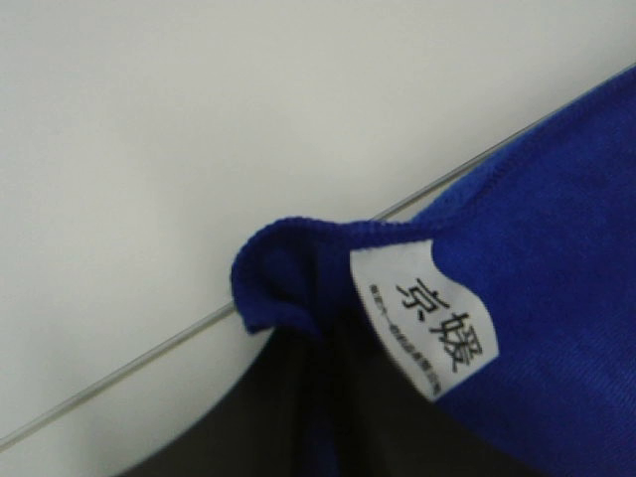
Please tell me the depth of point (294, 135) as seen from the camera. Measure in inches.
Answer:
8.8
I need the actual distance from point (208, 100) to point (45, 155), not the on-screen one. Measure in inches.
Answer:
3.1
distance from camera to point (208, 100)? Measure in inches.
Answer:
9.2
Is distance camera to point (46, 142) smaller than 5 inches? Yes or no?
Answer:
no
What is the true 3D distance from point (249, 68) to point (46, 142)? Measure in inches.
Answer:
4.0
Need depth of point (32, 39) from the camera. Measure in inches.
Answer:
10.3
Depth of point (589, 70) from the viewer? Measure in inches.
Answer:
9.0
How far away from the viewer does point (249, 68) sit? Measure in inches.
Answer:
9.6
